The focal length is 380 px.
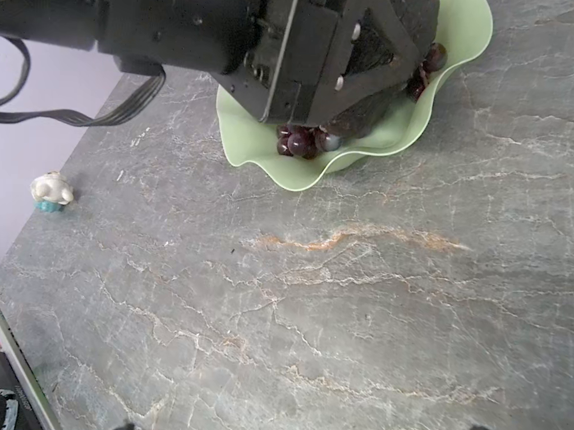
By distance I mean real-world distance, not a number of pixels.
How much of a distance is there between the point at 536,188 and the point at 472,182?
0.039 metres

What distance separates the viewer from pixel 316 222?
0.315m

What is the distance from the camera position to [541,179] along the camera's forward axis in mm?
239

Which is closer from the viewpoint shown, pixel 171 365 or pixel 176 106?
pixel 171 365

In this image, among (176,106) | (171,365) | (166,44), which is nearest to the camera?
(166,44)

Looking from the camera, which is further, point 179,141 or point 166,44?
point 179,141

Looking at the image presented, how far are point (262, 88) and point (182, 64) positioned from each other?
35 mm

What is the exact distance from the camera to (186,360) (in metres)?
0.323

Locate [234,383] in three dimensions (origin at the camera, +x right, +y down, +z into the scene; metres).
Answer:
(-0.040, 0.124, 0.290)

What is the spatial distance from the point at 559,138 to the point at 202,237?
30.1 cm

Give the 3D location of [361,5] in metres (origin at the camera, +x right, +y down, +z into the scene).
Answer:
(0.031, -0.081, 0.161)

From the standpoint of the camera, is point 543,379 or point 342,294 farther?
point 342,294

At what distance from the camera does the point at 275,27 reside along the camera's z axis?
0.153m

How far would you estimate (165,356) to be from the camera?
337 mm

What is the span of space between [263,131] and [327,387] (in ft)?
0.683

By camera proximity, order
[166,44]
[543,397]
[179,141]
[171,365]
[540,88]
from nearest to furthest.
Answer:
[166,44]
[543,397]
[540,88]
[171,365]
[179,141]

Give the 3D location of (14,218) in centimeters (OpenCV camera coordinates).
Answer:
(-45.3, 0.7, 64.2)

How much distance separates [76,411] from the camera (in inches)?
14.39

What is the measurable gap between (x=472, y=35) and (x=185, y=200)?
0.302 meters

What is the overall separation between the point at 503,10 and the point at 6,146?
0.687 meters

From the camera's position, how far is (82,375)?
0.383 metres

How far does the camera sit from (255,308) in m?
0.310

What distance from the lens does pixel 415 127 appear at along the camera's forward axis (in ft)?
0.765
